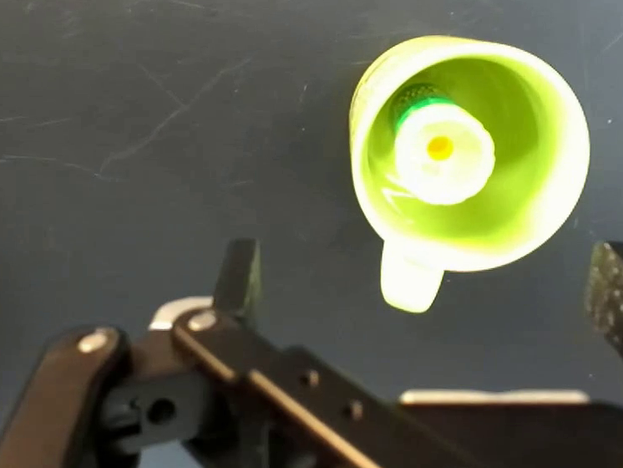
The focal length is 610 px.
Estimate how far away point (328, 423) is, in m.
0.082
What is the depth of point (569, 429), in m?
0.090
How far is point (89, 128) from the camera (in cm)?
32.3
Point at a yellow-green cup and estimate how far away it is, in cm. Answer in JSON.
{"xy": [463, 237], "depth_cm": 24.2}
